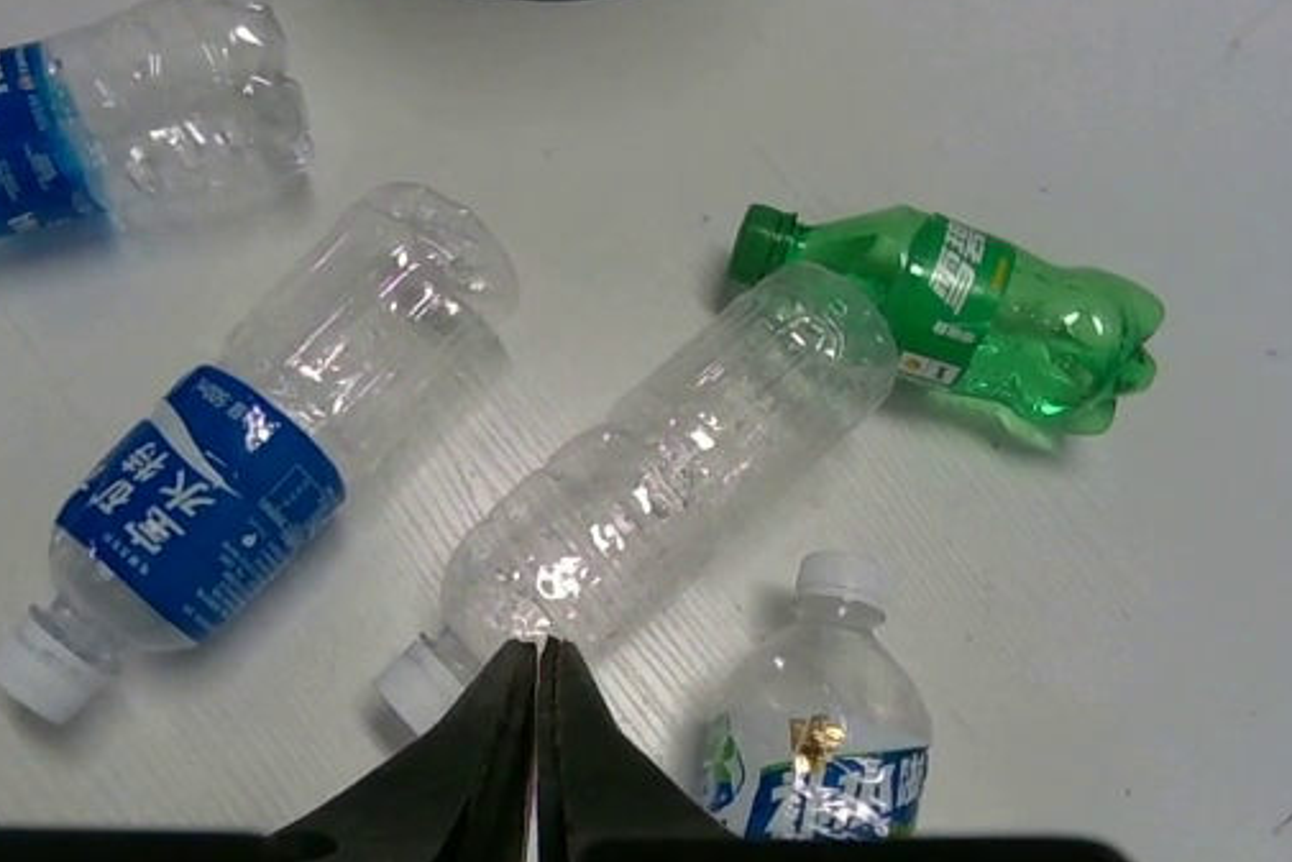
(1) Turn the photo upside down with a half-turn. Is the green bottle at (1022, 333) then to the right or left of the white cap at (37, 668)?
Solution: left
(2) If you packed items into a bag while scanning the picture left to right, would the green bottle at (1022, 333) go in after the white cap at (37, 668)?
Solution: yes
